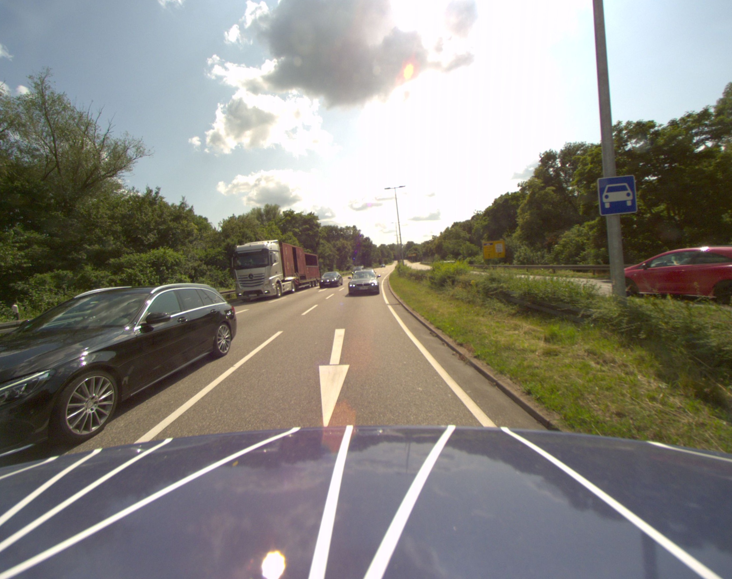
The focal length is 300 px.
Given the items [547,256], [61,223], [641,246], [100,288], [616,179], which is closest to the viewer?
[100,288]

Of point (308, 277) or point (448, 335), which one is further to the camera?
point (308, 277)

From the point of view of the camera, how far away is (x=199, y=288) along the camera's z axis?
75.7 feet

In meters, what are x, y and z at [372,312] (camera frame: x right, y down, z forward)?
(0.20, 0.87, 11.46)

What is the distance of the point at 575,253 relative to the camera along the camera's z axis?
27613 millimetres

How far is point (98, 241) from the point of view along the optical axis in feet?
67.7

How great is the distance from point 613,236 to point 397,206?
1918cm

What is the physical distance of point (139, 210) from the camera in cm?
2285

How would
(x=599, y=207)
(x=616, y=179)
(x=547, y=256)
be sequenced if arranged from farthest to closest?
(x=547, y=256) > (x=616, y=179) > (x=599, y=207)

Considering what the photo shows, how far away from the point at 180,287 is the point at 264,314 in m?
12.0

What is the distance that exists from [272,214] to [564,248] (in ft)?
194

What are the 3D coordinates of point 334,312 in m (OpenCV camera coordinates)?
(-1.28, 0.89, 11.90)

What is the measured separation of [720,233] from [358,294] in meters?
19.1

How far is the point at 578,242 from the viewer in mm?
27110

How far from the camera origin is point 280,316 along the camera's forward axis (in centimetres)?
1165

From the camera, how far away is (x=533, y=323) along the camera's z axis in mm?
6804

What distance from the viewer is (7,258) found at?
16.6 meters

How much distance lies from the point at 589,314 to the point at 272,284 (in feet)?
53.9

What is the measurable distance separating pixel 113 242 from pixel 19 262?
4685 millimetres

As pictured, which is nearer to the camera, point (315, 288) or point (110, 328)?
point (110, 328)

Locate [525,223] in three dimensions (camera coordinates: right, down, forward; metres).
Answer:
(20.73, -8.75, 40.40)

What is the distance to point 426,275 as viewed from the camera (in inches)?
758

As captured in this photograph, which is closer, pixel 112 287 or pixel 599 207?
pixel 599 207
